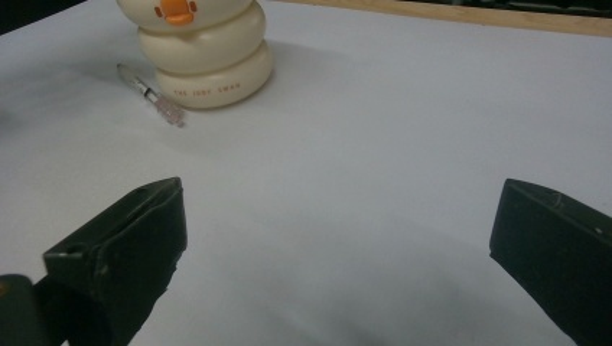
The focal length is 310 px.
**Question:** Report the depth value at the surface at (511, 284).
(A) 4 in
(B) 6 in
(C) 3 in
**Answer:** (B) 6 in

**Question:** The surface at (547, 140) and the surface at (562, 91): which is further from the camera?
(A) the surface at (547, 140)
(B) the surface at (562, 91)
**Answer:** (B) the surface at (562, 91)

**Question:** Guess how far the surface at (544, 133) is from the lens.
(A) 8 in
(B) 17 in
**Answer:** (A) 8 in

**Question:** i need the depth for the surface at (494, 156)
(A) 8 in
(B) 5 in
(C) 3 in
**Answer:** (A) 8 in

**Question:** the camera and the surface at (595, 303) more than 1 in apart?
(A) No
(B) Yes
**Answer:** (B) Yes

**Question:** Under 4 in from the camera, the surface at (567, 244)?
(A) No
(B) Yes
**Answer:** (B) Yes

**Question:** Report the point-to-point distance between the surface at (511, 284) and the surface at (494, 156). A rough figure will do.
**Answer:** 3 in

